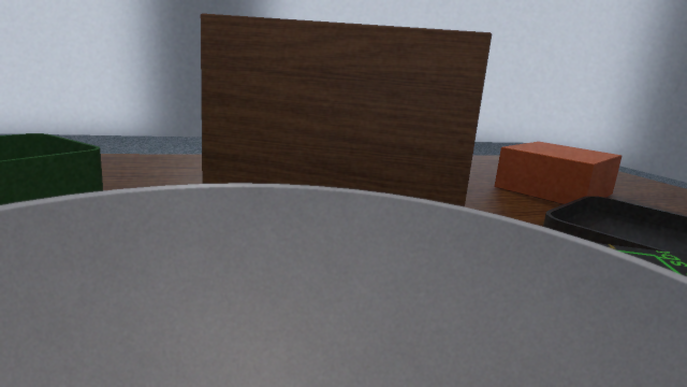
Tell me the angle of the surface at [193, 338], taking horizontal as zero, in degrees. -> 47 deg.
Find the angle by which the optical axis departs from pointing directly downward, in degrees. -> 74 deg.
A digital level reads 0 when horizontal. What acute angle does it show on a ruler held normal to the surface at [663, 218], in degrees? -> 1 deg.
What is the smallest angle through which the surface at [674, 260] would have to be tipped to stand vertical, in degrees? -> 90 deg.
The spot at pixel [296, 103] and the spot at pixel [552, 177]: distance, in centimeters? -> 29.5 cm.
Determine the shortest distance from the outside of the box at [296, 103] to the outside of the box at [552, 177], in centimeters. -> 19.7 cm.
